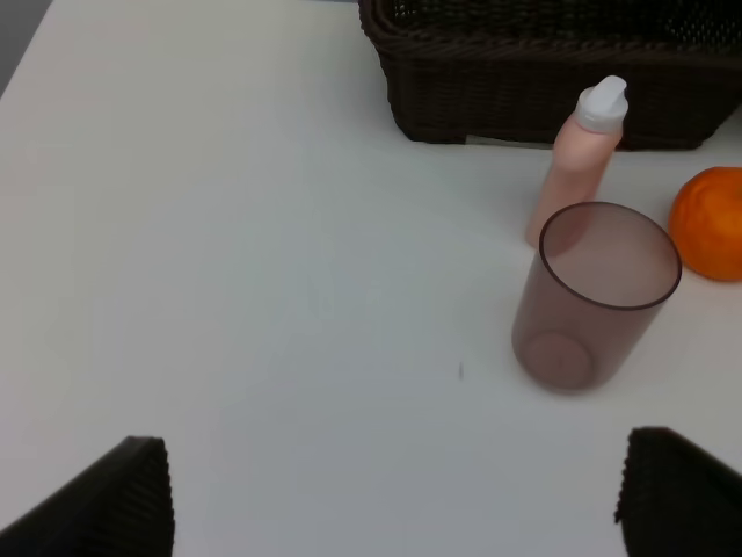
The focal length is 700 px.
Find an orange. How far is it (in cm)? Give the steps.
Pixel: (710, 222)
Edge pixels: (704, 171), (704, 276)
Span in pixels = 276 - 171 = 105 px
Physical span ≈ 6.8 cm
Depth = focal length × physical span / span in pixels = 700 × 6.8 / 105 = 45.3 cm
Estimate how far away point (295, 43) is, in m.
0.586
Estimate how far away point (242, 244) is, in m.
0.462
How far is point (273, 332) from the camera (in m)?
0.425
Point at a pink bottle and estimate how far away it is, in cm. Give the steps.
Pixel: (579, 163)
Edge pixels: (552, 151), (603, 174)
Span in pixels = √((603 - 552)² + (174 - 151)²) = 56 px
Physical span ≈ 3.3 cm
Depth = focal length × physical span / span in pixels = 700 × 3.3 / 56 = 41.2 cm
